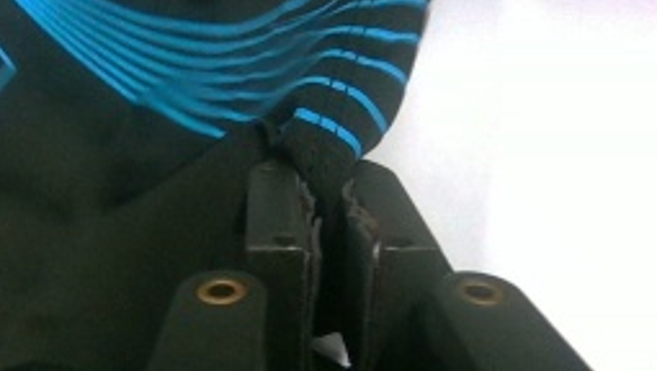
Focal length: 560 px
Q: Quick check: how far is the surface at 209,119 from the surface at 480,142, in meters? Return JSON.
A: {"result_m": 0.076}
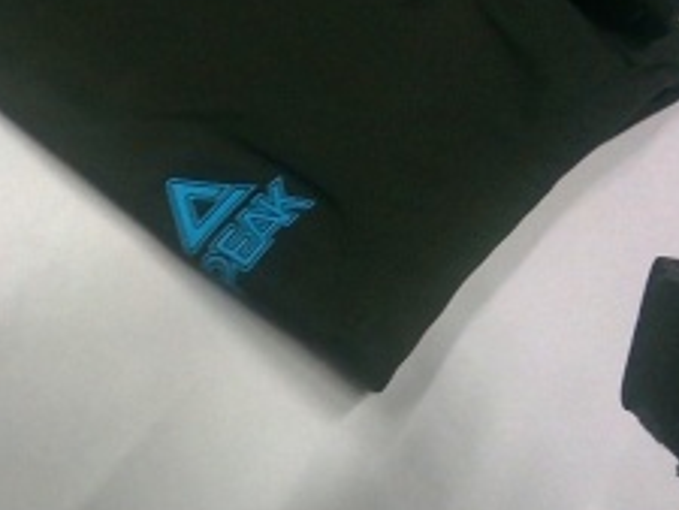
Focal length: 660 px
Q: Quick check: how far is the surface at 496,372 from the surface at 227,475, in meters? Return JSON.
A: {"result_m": 0.068}
